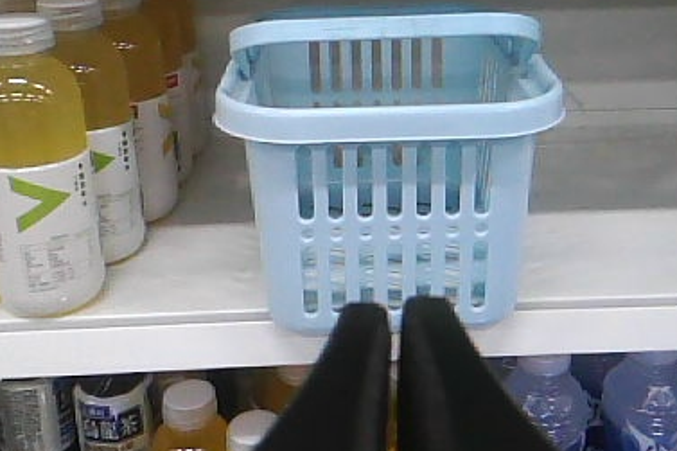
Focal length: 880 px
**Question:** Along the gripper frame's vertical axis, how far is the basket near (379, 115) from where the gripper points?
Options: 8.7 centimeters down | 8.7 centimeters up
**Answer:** 8.7 centimeters down

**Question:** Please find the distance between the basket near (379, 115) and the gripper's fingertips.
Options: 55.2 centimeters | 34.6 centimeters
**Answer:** 34.6 centimeters

